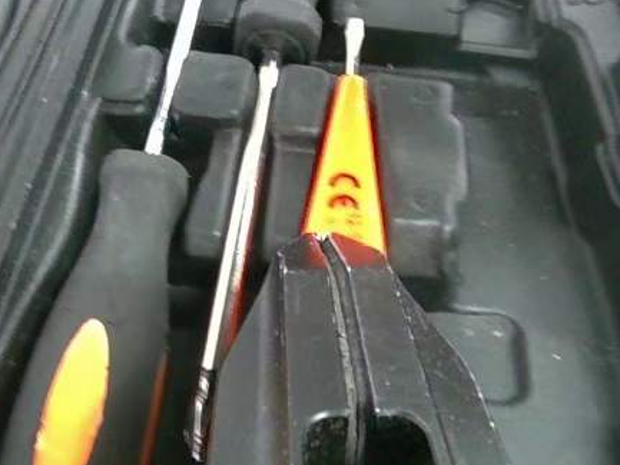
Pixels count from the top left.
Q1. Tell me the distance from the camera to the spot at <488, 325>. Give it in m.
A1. about 0.12 meters

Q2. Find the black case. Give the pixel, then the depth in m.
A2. <533, 296>, 0.13 meters

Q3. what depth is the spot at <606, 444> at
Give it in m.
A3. about 0.11 meters

